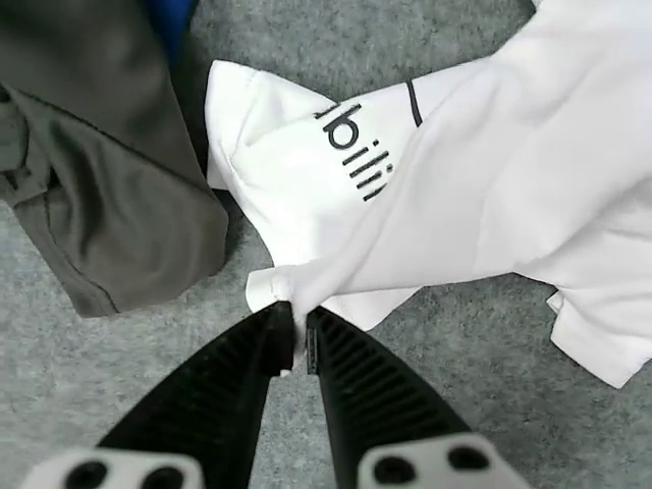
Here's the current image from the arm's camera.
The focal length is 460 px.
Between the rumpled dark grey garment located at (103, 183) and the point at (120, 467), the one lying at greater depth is the rumpled dark grey garment located at (103, 183).
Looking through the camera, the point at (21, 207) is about 20.1 cm away.
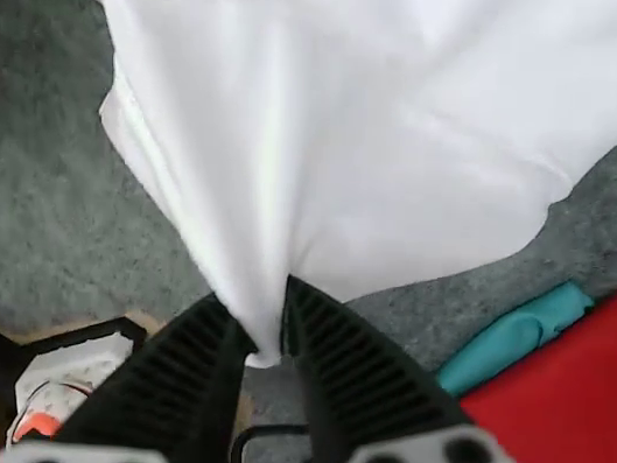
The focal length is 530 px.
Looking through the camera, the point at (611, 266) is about 23.1 cm away.
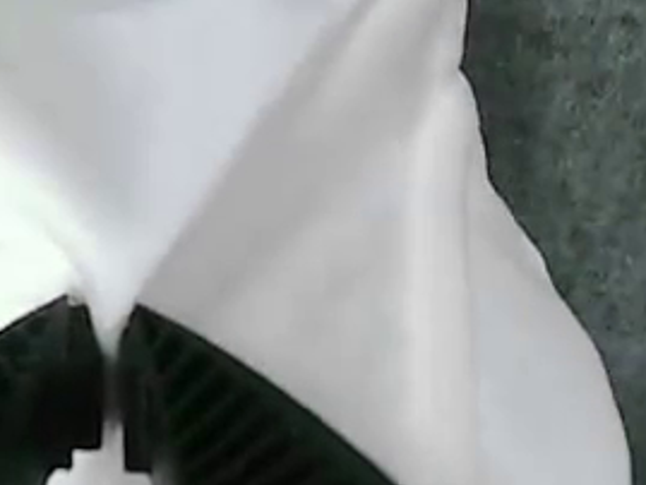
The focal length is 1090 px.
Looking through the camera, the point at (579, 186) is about 20.8 cm away.
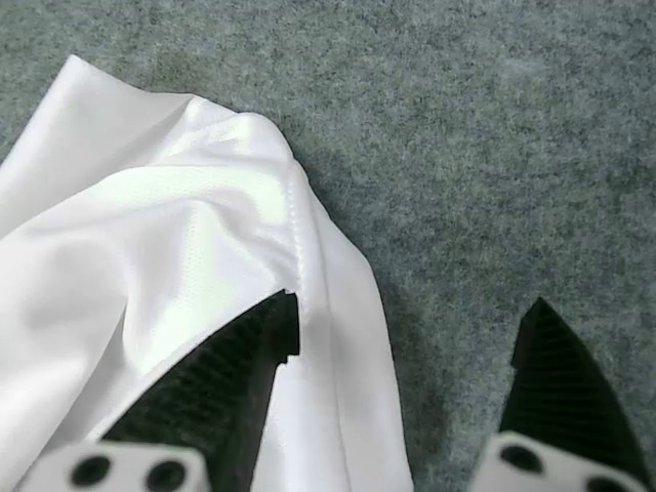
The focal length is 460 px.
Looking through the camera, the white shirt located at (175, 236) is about 16.0 cm away.
